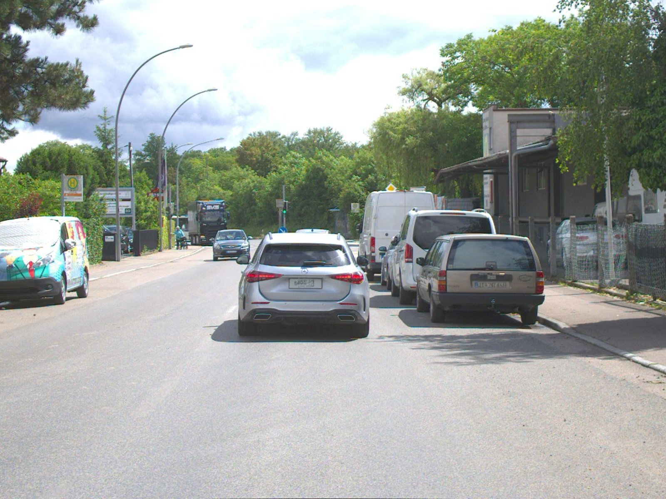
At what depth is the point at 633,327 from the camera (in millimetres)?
20950

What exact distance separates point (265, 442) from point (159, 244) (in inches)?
2693

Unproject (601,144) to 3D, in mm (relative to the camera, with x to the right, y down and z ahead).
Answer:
(3977, -1543, 21190)

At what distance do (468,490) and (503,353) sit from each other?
9423 mm

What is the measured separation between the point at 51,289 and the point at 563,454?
2035 centimetres

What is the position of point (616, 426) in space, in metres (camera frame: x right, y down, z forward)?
(2.23, 1.38, 11.23)

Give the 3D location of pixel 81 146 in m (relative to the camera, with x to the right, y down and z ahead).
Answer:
(-9.92, -4.06, 56.09)

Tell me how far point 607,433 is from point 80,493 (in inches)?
170

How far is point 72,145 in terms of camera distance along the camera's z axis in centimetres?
5580

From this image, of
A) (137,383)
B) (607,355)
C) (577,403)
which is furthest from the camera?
(607,355)

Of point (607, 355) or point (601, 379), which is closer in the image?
point (601, 379)

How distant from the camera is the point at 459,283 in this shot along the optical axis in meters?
22.0

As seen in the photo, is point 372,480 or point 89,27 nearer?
point 372,480

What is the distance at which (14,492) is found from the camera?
8.15 m

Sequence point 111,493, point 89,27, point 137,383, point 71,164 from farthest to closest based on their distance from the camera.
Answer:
point 71,164 > point 89,27 > point 137,383 > point 111,493

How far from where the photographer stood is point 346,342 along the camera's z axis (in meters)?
19.3

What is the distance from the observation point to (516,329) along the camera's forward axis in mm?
21663

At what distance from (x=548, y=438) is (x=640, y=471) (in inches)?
57.5

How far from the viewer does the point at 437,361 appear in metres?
16.5

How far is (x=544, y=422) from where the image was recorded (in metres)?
11.3

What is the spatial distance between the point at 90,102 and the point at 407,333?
10.9 meters

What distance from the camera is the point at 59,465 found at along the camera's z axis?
9149mm

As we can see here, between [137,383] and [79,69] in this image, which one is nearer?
[137,383]
